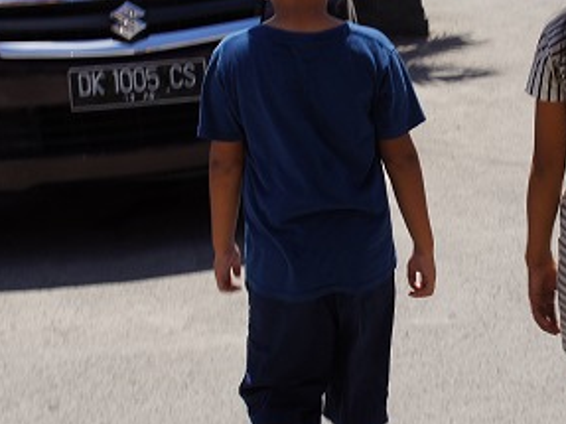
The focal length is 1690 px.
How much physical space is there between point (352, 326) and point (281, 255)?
0.78 feet

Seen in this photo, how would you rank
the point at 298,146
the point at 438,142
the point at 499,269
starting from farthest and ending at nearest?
1. the point at 438,142
2. the point at 499,269
3. the point at 298,146

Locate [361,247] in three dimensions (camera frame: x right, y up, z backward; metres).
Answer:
(0.18, -0.08, -3.80)

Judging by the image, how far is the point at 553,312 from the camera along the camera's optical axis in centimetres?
362

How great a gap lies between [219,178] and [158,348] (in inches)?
75.7

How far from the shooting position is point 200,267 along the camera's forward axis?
655cm

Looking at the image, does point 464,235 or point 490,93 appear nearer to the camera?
point 464,235

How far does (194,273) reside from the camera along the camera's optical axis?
6.48m

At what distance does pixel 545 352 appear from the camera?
5.35 m

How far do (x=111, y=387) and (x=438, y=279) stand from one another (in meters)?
1.41

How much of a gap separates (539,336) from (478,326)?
24cm

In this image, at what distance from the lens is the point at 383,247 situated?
3846mm

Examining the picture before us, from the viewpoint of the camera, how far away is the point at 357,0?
1124cm

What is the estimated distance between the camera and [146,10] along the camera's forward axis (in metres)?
6.53

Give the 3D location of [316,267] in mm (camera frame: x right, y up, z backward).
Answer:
(75, -123, -3777)

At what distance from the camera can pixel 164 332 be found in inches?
229

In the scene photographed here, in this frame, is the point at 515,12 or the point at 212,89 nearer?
the point at 212,89

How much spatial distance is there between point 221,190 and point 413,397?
1.47m

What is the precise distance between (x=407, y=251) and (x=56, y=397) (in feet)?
5.92

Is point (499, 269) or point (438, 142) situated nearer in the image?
point (499, 269)

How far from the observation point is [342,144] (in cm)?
375

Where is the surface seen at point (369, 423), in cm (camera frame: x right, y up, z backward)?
(20, -49, -394)

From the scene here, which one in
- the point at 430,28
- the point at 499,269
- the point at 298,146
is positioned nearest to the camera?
the point at 298,146
